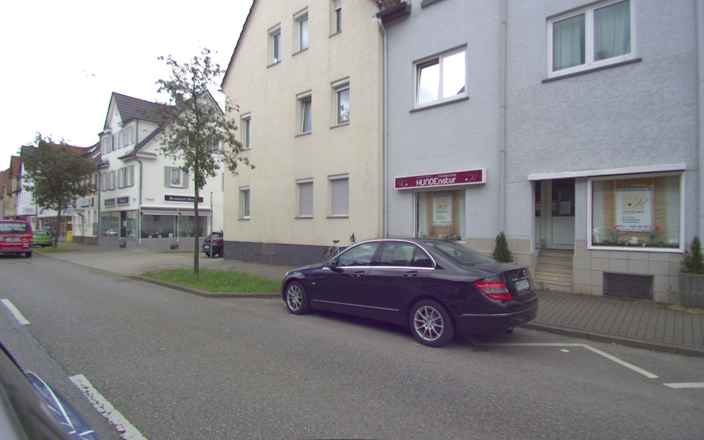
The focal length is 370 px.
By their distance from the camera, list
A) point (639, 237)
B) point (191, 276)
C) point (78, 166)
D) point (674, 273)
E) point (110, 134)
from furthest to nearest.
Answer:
1. point (110, 134)
2. point (78, 166)
3. point (191, 276)
4. point (639, 237)
5. point (674, 273)

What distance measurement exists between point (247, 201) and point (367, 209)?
7.12m

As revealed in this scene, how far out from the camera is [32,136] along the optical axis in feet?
77.6

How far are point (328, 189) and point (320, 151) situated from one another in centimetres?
127

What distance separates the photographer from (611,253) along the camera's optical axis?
23.7ft

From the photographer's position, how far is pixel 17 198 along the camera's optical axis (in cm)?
5780

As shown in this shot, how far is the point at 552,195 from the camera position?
9.21m

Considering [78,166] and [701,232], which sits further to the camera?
[78,166]

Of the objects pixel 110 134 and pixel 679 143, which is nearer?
pixel 679 143

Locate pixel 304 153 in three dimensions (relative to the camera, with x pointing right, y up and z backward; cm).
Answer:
(-147, 225, -1288)

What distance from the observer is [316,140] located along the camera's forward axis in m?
12.5

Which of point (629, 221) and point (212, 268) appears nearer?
point (629, 221)

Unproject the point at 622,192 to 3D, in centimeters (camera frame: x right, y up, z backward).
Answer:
(556, 52, -738)

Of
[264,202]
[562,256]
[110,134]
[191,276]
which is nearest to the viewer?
[562,256]

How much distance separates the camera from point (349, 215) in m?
11.4

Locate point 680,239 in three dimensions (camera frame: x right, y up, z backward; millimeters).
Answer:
(6101, -365, -6686)

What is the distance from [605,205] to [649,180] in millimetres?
841

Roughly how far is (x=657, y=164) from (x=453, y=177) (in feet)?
13.0

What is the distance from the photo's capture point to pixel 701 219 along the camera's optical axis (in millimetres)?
6430

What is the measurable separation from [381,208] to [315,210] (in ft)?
8.77

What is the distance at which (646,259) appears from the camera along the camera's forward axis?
22.6ft

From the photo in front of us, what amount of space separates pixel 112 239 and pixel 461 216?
88.8 ft

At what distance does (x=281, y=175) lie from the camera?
13.7 metres
